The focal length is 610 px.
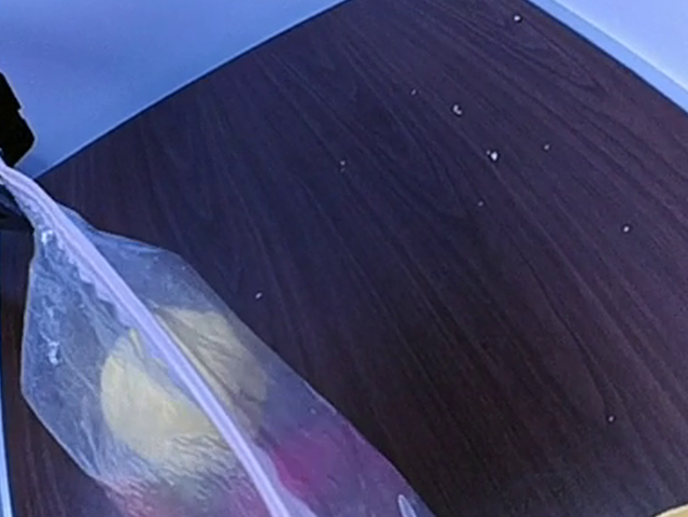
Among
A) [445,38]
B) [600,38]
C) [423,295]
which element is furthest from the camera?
[445,38]

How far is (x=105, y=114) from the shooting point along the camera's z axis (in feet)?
2.512

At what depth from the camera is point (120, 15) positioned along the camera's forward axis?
0.685 meters

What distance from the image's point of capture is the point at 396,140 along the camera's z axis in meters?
0.569

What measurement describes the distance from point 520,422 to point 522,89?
12.89 inches

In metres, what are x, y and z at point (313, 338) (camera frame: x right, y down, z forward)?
(-0.024, 0.062, 0.472)

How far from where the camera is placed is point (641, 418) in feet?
1.180

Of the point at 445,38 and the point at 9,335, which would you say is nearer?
the point at 9,335

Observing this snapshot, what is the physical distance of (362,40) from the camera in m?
0.684

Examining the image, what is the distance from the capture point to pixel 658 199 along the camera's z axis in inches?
17.60

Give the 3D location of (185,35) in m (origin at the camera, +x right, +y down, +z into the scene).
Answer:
(-0.207, -0.288, 0.742)

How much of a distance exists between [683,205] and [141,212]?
0.518 m

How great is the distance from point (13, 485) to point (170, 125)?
1.430 ft

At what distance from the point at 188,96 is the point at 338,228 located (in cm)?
32.1

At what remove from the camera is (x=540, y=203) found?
1.573ft

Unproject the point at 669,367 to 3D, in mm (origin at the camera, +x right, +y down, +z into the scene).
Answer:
(219, 75, 371)

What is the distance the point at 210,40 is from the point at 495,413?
1.984 ft

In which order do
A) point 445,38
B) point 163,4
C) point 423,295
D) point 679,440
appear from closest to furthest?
point 679,440 → point 423,295 → point 445,38 → point 163,4

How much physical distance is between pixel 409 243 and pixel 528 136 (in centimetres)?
15.0

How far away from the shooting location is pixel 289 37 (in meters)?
0.736

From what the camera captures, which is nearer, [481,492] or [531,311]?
[481,492]

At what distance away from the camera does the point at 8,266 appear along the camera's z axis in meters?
0.645
